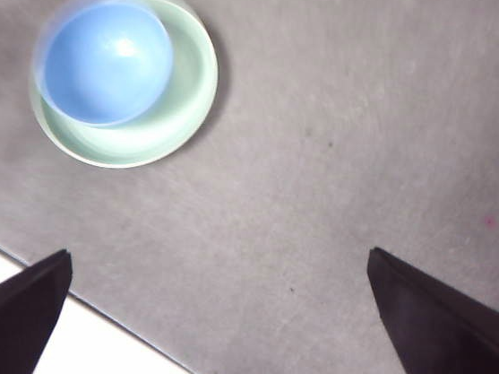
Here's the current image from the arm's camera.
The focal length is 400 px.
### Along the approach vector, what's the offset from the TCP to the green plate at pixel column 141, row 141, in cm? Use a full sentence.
To be level with the green plate at pixel column 141, row 141, the gripper must still advance 31.2 cm.

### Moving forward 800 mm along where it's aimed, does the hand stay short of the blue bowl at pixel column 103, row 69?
No

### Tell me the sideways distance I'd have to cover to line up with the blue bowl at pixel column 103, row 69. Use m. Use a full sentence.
The horizontal offset in the image from the tool tip to the blue bowl at pixel column 103, row 69 is 0.129 m to the left.

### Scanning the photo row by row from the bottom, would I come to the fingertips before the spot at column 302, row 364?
No.

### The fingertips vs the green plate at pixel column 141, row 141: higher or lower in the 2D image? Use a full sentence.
The fingertips are lower in the 2D image.

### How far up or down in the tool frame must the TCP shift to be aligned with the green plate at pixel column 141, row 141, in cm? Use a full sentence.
The up/down move of the end effector in its own frame that lines it up with the green plate at pixel column 141, row 141 is 6.2 cm down.

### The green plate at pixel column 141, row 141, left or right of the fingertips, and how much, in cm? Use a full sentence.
Measured left/right from the fingertips, the green plate at pixel column 141, row 141 sits 8.4 cm to the left.

